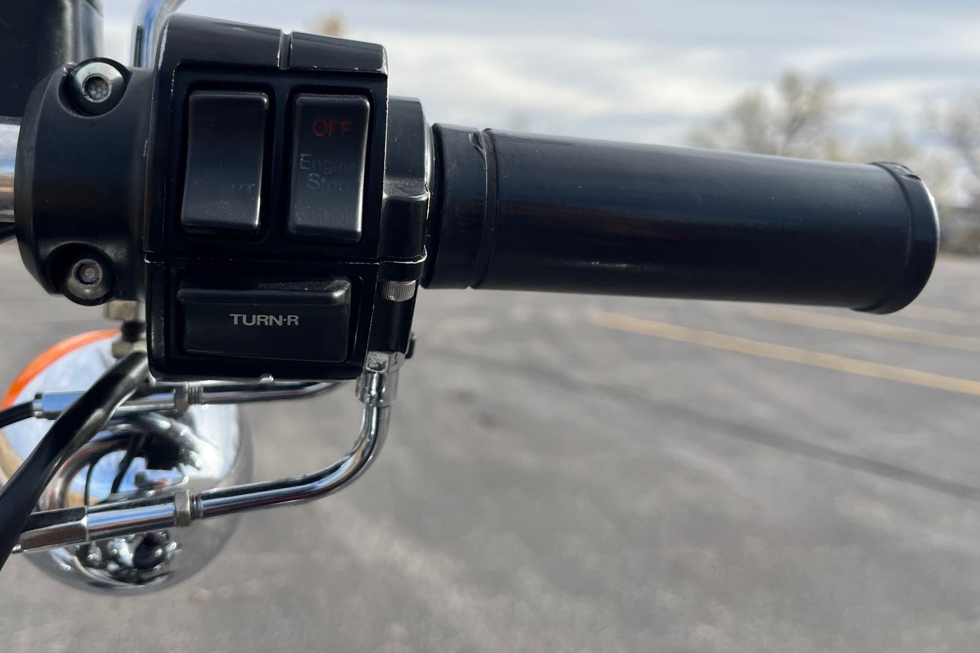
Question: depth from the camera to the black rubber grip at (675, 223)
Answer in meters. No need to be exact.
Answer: 0.26 m

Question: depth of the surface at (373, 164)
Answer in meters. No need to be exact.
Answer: 0.22 m

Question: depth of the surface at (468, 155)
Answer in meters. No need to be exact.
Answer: 0.26 m

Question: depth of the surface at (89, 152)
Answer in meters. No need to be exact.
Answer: 0.22 m

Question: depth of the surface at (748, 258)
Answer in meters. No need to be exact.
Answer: 0.26 m

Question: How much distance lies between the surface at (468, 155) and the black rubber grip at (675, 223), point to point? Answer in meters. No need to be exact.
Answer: 0.05 m

